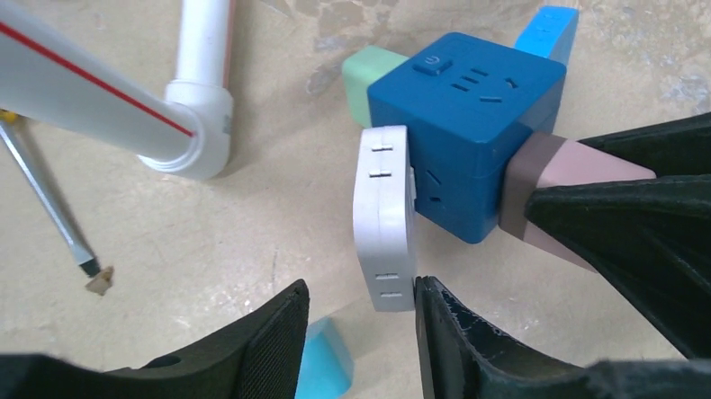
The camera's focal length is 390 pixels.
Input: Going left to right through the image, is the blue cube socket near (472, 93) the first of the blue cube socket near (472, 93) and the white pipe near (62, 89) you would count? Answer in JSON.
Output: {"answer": "no"}
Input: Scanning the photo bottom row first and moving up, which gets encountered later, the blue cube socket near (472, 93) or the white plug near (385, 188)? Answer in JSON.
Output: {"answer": "the blue cube socket"}
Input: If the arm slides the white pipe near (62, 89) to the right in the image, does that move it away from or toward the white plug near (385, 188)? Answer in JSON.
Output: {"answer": "toward"}
